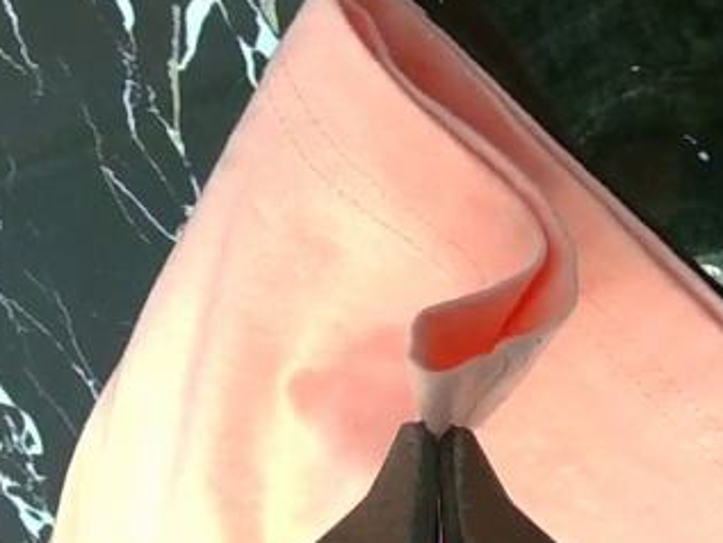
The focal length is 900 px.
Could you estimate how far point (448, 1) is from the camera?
16.9cm

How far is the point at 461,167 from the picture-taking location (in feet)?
0.56

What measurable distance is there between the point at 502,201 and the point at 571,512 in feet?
0.25

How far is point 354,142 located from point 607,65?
53 millimetres

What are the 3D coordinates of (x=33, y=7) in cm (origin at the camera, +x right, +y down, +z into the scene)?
(-8.3, -6.7, 23.9)

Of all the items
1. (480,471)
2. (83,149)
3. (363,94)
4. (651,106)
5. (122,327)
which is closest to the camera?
(480,471)

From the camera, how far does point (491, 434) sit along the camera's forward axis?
20.0cm

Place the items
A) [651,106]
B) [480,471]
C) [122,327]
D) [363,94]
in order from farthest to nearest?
1. [122,327]
2. [363,94]
3. [651,106]
4. [480,471]

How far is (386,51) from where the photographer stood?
6.79 inches

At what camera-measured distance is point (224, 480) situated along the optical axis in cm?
24.3

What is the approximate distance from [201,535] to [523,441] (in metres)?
0.11

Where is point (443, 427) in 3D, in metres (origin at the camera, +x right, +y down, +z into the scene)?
(0.013, 0.025, 0.140)

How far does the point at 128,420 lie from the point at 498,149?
5.92 inches

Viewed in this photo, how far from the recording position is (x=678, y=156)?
15.4 centimetres

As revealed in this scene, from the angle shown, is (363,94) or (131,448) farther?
(131,448)

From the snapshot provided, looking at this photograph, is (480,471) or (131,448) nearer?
(480,471)

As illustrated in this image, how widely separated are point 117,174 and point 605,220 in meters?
0.14

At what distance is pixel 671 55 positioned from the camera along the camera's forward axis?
14.8cm

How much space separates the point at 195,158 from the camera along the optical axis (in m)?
0.23

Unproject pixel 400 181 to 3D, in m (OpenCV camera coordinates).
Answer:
(0.008, -0.018, 0.179)

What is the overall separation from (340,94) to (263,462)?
0.10 meters

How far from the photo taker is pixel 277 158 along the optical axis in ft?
0.64
